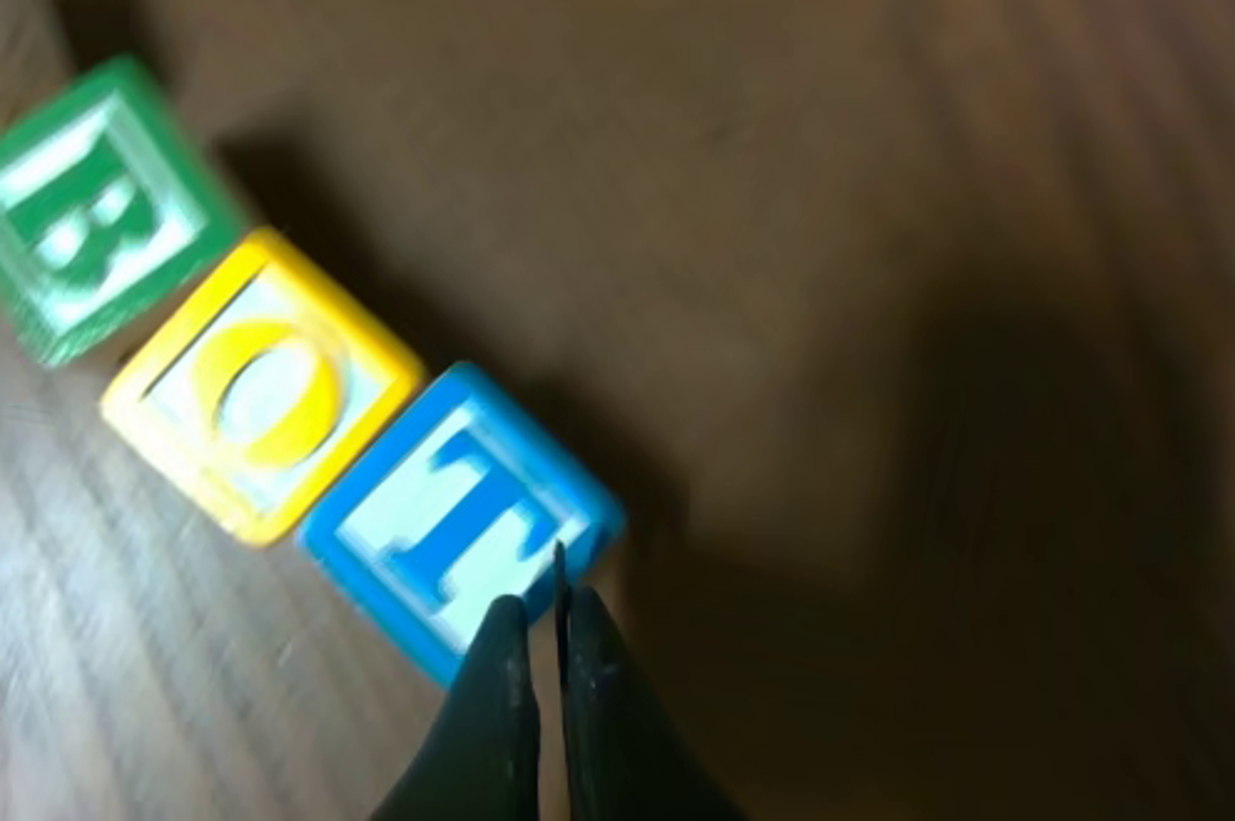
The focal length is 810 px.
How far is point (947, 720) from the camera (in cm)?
13.0
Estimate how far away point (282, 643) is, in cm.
12.8
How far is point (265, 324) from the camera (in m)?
0.104
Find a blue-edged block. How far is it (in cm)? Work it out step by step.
Position in the image: (439, 523)
Edges: (371, 613), (549, 436)
Apparent span = √((549 - 371)² + (613 - 436)²) = 251 px
Actual span ≈ 3.1 cm
Depth = focal length · actual span / apparent span = 810 · 3.1 / 251 = 10.0 cm
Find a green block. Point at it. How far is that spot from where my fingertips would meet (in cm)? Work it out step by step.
Where the fingertips would meet: pixel (520, 666), depth ≈ 9.5 cm
Green block: pixel (90, 212), depth ≈ 10.4 cm
Forward = object depth - fingertip depth = 10.4 - 9.5 = 0.9 cm
Right of the fingertips ≈ -5.5 cm
Down from the fingertips ≈ -5.5 cm
Straight-line distance = √(forward² + right² + down²) = √(0.9² + (-5.5)² + (-5.5)²) = 7.8 cm
